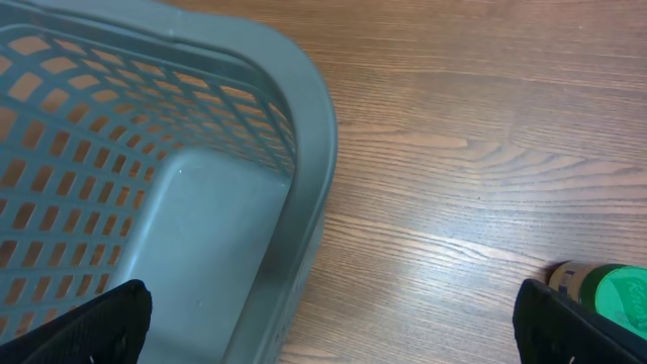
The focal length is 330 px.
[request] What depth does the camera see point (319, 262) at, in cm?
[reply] roughly 40.7 centimeters
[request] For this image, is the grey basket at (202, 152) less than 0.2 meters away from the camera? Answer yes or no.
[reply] no
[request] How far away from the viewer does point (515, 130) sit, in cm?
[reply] roughly 39.7 centimeters
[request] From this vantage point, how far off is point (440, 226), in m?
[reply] roughly 0.391 meters
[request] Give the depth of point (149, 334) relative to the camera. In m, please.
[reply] roughly 0.408 meters
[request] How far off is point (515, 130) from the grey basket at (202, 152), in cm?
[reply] roughly 39.8 centimeters
